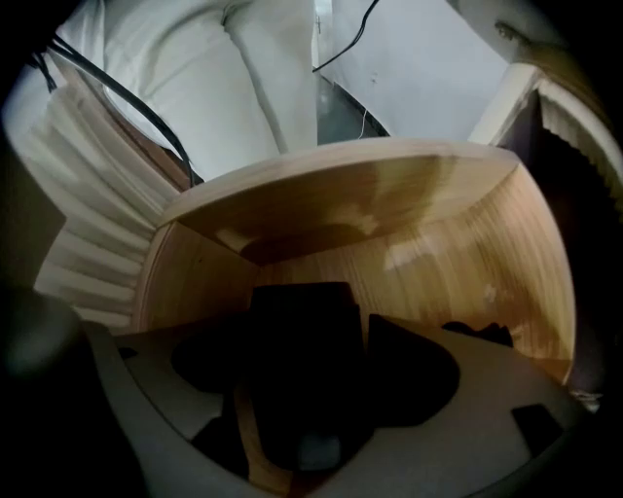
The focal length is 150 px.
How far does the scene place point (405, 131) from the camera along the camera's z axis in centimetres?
66.7

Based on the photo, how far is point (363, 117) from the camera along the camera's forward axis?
1.101 meters

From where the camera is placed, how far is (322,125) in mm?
1173

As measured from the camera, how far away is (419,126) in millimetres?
571

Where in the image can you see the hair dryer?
(297, 302)
